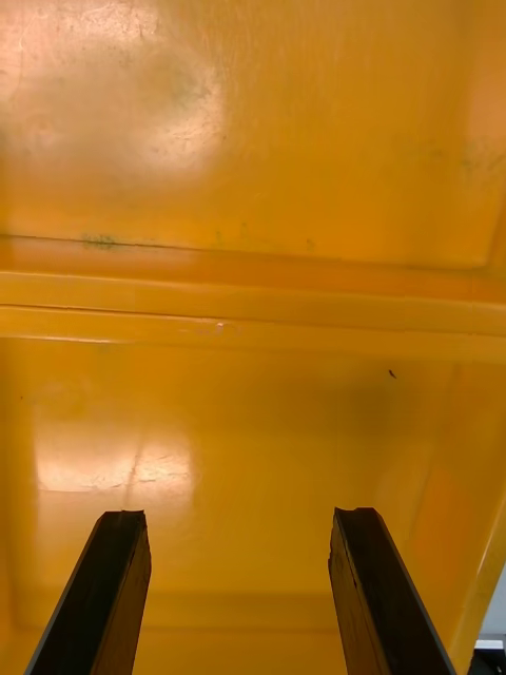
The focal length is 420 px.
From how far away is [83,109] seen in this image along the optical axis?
21.0cm

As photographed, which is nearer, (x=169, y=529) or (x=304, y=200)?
(x=304, y=200)

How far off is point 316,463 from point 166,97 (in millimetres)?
242

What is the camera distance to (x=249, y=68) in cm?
20.8

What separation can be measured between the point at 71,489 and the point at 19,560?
0.078m

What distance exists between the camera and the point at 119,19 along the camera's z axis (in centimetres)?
19.9

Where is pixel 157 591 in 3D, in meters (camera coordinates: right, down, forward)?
(-0.066, 0.205, 0.318)

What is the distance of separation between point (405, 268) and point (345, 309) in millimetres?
83

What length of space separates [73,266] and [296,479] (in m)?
0.202

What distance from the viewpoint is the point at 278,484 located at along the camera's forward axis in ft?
0.952

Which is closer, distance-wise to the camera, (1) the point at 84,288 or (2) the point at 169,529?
(1) the point at 84,288

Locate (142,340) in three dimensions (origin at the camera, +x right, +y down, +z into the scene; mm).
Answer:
(-45, 6, 186)

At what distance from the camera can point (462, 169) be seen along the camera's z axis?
227 millimetres

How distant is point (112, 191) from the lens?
0.224 metres

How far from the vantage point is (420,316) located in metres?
0.185

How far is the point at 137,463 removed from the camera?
0.279 m

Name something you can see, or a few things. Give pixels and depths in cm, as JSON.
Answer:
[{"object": "bin wall", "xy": [254, 305], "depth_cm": 18.2}]

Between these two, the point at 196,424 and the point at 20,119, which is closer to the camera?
the point at 20,119
